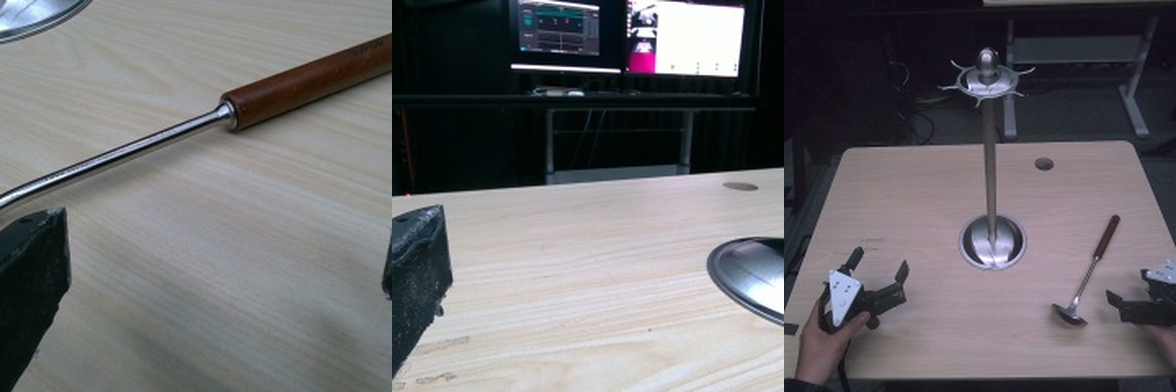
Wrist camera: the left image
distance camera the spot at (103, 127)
6.7 in
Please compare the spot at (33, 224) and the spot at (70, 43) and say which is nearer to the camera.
the spot at (33, 224)
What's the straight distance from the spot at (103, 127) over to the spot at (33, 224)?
4.0 in
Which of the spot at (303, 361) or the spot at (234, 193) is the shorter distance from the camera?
the spot at (303, 361)
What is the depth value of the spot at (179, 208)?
5.6 in
